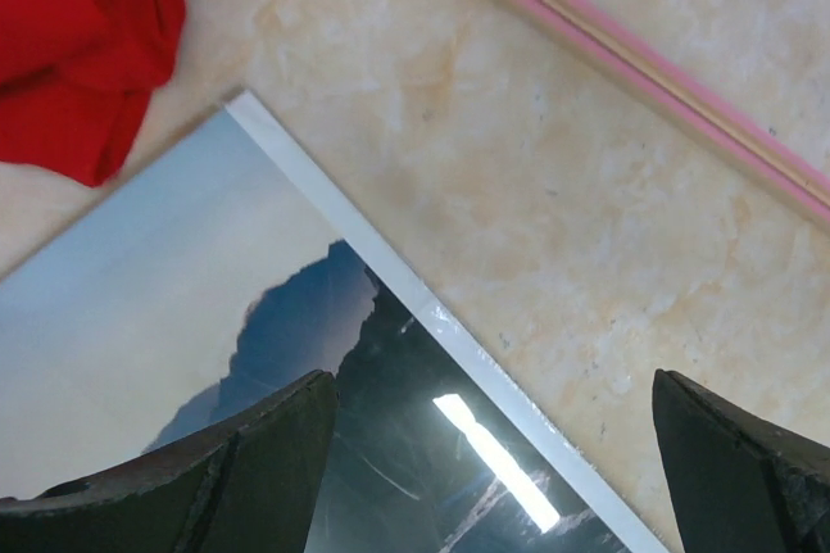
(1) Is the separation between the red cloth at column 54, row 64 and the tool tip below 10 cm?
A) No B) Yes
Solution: A) No
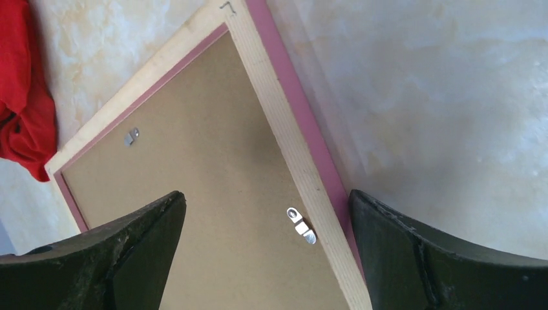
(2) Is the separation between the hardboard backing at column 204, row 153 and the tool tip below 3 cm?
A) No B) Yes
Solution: A) No
